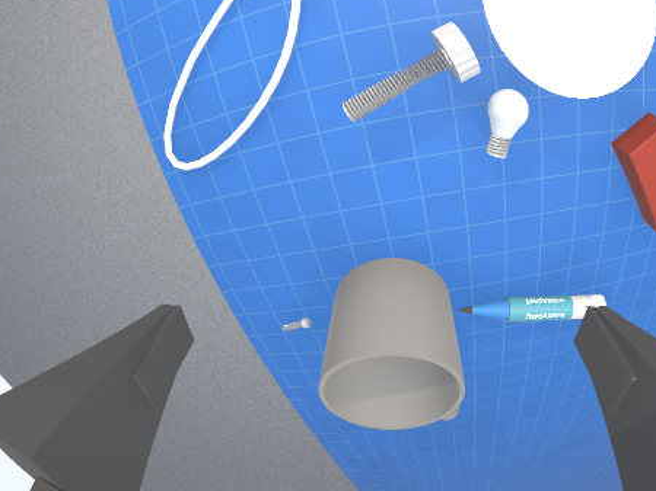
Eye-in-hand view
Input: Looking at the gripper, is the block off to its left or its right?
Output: right
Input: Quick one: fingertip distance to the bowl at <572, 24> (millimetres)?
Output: 182
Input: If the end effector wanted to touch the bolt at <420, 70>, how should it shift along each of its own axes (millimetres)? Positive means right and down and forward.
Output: 17, -52, 115
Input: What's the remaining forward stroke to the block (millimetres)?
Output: 110
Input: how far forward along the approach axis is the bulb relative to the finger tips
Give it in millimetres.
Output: 113
